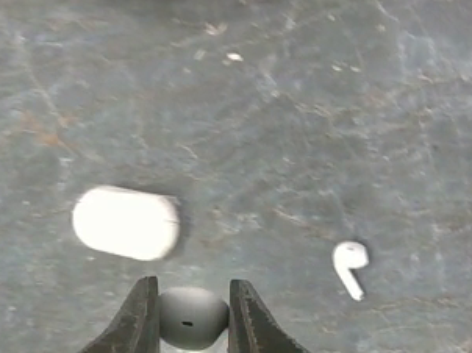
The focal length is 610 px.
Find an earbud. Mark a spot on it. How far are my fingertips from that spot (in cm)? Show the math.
Where the fingertips would meet: pixel (197, 296), depth ≈ 14.9 cm
Earbud: pixel (349, 255), depth ≈ 33.0 cm
Ahead = object depth − fingertip depth = 33.0 − 14.9 = 18.1 cm
Right of the fingertips ≈ 8.0 cm
Down from the fingertips ≈ 0.3 cm
Distance = √(ahead² + right² + down²) = √(18.1² + 8.0² + 0.3²) = 19.8 cm
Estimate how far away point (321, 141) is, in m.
0.357
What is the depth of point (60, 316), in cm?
38.8
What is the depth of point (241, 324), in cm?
11.5
